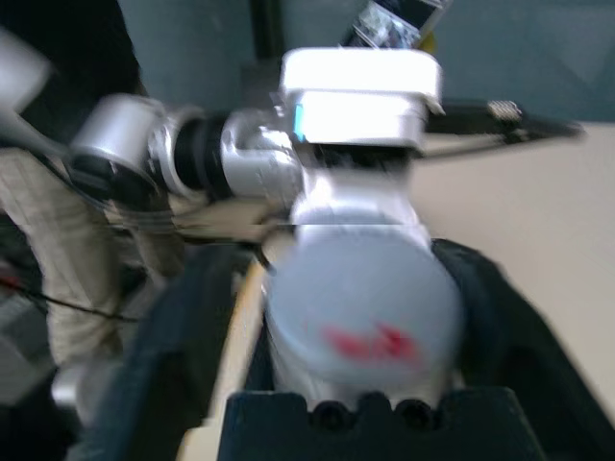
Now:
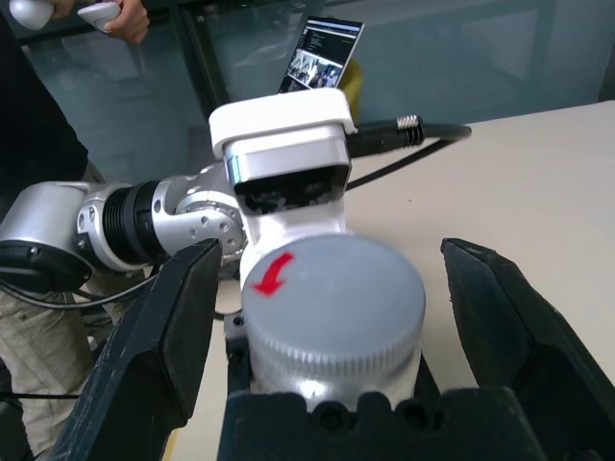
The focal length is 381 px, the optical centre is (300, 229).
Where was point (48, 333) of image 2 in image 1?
[85, 247]
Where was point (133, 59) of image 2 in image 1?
out of view
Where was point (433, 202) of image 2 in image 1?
[487, 190]
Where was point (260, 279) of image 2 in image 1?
moved
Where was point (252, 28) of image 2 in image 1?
out of view
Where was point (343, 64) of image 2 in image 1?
[419, 28]
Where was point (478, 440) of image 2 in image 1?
on the gripper
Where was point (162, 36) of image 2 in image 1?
out of view
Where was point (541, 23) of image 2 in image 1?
out of view
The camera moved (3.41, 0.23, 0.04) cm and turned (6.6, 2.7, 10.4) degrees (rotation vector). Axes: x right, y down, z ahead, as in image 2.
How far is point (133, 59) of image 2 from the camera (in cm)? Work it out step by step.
In image 1: out of view, so can't triangulate
Depth ≈ 110.6 cm
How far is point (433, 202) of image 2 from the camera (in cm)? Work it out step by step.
In image 1: (487, 190)
Lens distortion: small
Without the rotation = (487, 190) rotated by (-6.6, -2.7, -10.4) degrees = (458, 204)
Parallax in x = 458 - 433 = 25 px
Pixels from centre = 458 - 300 = 158 px
Depth = (focal length × move right - pixels from centre × move ahead) / parallax = (381 × 3.41 - 158 × 0.04) / 25 = (1299.21 - 6.32) / 25 = 1292.89 / 25 = 51.7 cm
